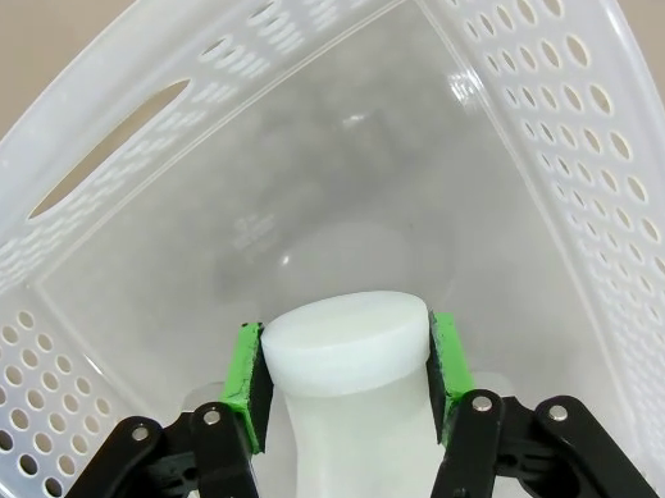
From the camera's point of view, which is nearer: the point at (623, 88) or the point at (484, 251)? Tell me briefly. The point at (623, 88) is the nearer one.
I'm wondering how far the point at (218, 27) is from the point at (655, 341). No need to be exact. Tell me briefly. Close to 0.16m.
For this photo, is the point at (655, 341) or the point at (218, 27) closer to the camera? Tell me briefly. the point at (218, 27)
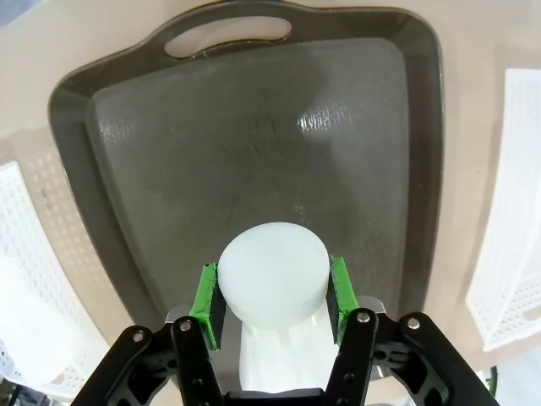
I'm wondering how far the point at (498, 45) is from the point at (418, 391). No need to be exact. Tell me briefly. Close to 0.26m.
